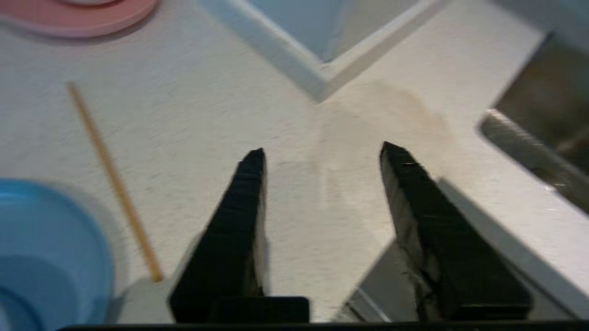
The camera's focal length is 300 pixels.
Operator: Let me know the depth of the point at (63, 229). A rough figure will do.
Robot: about 251 mm
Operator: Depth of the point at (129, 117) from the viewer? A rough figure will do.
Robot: about 306 mm
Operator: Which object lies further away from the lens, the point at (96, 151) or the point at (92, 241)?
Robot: the point at (96, 151)
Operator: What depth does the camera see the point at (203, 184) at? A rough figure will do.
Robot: about 283 mm
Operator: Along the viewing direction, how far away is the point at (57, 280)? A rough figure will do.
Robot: about 236 mm
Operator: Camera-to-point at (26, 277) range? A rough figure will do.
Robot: about 234 mm
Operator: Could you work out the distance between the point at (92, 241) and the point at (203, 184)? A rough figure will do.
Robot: about 100 mm
